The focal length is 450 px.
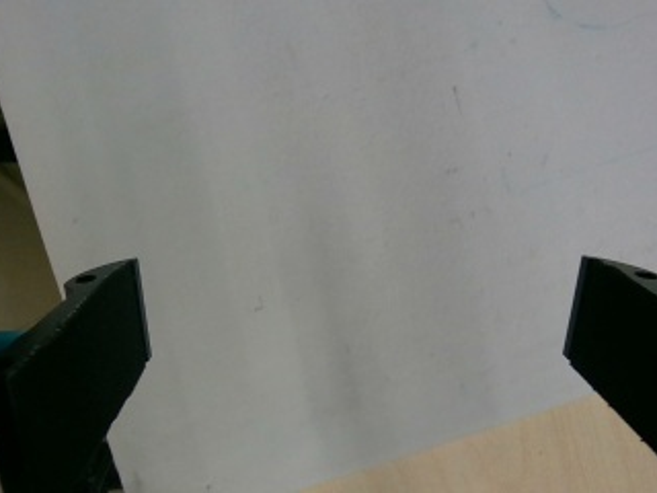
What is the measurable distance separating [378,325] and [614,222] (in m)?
0.14

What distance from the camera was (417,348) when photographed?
248 millimetres

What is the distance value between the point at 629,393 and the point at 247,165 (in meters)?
0.20

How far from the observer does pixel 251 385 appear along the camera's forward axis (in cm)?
24.1

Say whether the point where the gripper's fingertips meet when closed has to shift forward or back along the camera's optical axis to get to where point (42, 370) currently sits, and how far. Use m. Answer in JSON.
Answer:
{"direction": "back", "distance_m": 0.051}

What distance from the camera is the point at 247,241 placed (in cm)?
24.0

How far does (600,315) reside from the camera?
9.1cm

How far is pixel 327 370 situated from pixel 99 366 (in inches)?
7.03

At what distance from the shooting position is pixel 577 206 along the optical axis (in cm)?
25.5

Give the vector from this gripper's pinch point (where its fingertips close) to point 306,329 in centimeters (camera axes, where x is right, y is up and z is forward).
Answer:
(-1.5, -3.9, 13.1)

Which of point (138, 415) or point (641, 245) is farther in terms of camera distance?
point (641, 245)

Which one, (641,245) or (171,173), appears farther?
(641,245)

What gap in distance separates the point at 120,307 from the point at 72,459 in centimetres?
2.8

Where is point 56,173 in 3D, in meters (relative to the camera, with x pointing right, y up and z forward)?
(-0.146, 0.039, 0.232)

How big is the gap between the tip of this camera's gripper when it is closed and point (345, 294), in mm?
134

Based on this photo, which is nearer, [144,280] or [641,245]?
[144,280]

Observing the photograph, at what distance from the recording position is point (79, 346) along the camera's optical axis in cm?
7.1

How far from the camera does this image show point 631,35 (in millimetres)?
257

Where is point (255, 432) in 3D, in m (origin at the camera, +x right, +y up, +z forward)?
(-0.040, -0.101, 0.241)

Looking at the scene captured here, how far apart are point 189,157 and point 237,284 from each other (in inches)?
2.89

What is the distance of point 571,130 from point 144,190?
238mm

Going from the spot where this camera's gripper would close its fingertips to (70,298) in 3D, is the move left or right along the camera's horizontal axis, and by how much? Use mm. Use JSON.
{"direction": "left", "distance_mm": 48}

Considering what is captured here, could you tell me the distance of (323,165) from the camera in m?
0.24

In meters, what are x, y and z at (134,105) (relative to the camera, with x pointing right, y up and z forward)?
(-0.105, 0.076, 0.235)

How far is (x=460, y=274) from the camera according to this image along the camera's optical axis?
250 mm
